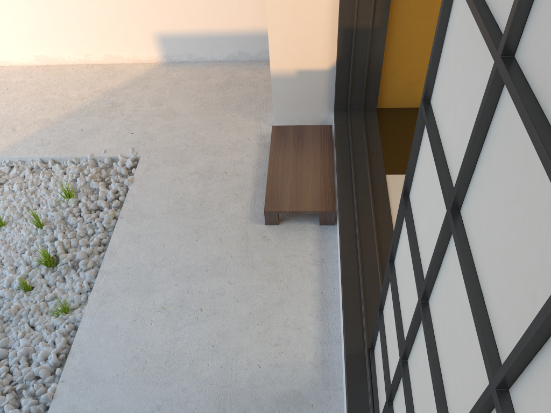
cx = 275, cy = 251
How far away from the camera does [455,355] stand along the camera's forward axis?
780 millimetres

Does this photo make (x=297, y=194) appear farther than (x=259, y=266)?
Yes

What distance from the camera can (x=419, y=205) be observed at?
1042mm

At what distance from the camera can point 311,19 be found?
95.0 inches

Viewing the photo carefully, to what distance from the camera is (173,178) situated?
106 inches

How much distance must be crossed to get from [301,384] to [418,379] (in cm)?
88

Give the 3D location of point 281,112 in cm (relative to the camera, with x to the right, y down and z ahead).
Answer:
(3, -83, 285)

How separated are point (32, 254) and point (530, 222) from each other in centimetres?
240

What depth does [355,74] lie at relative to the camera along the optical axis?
2582mm

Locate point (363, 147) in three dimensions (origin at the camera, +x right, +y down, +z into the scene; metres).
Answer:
(0.47, -0.56, 2.54)

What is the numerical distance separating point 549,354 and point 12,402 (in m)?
1.99

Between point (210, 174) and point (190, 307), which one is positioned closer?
point (190, 307)

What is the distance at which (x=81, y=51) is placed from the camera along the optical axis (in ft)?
11.4

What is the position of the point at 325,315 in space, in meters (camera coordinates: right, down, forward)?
(0.22, 0.28, 2.06)

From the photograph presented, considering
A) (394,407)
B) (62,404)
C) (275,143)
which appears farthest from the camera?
(275,143)

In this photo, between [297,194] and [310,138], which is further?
[310,138]

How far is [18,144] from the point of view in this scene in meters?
2.96

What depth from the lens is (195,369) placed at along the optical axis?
1923mm

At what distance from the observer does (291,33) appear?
2471 millimetres

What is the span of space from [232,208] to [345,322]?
0.95 m

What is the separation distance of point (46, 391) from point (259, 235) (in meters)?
1.16

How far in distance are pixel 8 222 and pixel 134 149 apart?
80cm

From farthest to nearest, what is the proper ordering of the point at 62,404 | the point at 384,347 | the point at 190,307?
the point at 190,307 → the point at 62,404 → the point at 384,347
